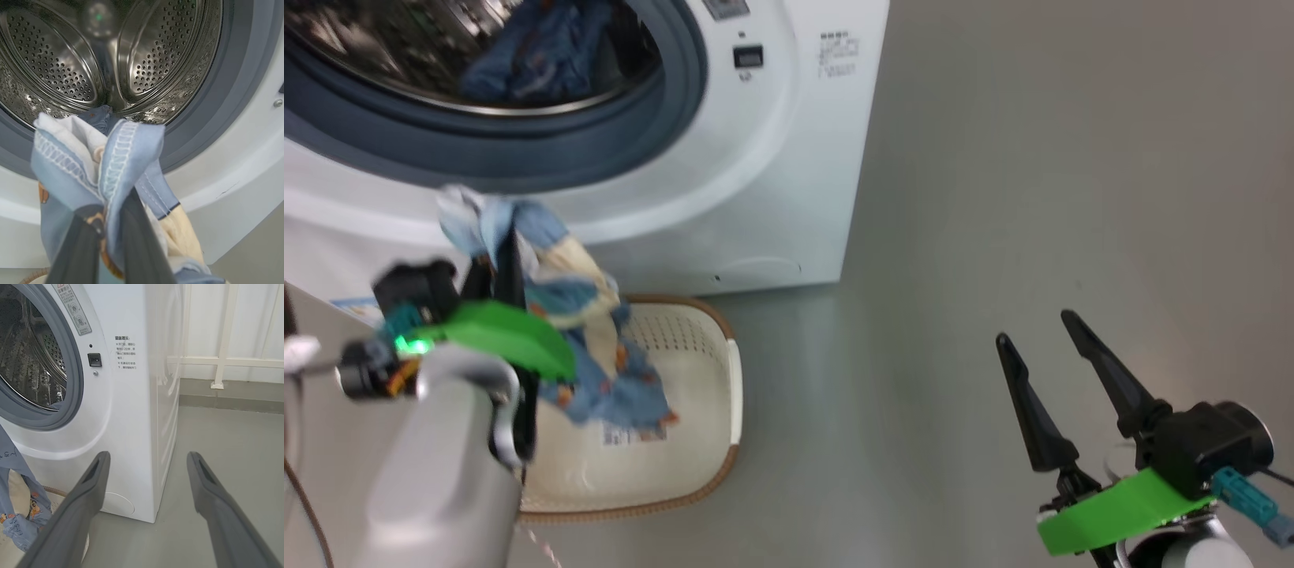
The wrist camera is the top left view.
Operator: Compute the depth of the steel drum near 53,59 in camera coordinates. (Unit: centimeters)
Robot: 42.7 centimeters
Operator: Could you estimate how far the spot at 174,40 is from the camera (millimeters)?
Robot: 413 millimeters
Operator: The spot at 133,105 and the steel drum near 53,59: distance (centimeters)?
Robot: 22.8 centimeters
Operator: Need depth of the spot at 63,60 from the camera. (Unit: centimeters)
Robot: 43.5 centimeters
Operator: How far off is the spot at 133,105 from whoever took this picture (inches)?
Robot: 19.6 inches
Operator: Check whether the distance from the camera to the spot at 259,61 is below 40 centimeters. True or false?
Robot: true
